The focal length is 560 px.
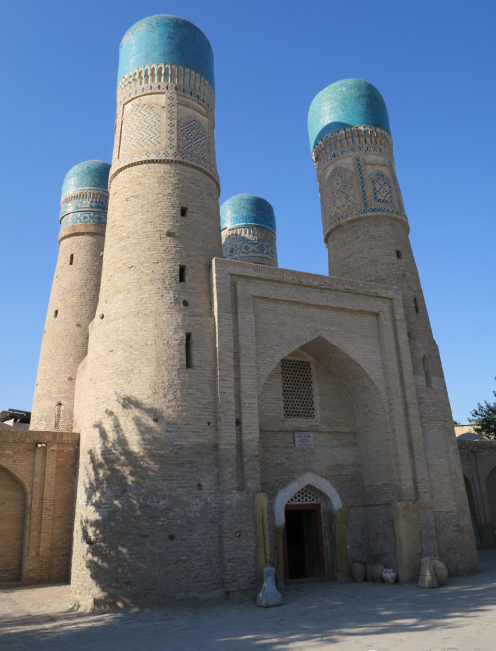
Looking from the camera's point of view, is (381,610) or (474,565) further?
(474,565)

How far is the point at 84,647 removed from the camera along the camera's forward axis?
697cm

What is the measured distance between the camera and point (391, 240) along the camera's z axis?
15112 mm

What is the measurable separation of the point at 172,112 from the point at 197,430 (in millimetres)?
7443

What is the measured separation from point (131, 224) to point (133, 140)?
2292mm

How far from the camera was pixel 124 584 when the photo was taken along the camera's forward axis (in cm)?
933

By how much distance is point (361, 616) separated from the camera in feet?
26.8

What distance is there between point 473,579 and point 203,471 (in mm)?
6090

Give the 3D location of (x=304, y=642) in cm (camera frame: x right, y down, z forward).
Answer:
(68, 382, 682)

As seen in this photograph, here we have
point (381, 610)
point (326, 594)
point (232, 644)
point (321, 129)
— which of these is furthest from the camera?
point (321, 129)

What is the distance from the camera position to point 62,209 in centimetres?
1954

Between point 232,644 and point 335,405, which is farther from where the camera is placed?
point 335,405

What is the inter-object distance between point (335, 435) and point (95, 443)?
5391mm

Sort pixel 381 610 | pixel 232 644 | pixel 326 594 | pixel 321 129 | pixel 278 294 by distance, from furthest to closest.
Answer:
pixel 321 129 > pixel 278 294 > pixel 326 594 > pixel 381 610 > pixel 232 644

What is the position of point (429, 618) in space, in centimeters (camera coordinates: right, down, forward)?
(251, 407, 784)

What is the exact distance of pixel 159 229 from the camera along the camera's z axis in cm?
1182

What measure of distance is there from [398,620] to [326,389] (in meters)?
5.98

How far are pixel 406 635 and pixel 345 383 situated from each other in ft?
22.4

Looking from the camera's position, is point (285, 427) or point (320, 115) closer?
point (285, 427)

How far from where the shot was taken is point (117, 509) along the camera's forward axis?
973 centimetres

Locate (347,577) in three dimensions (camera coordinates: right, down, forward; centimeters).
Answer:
(208, 524, 1173)

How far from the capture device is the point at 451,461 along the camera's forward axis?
12855 millimetres

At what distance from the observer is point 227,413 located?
34.6 ft
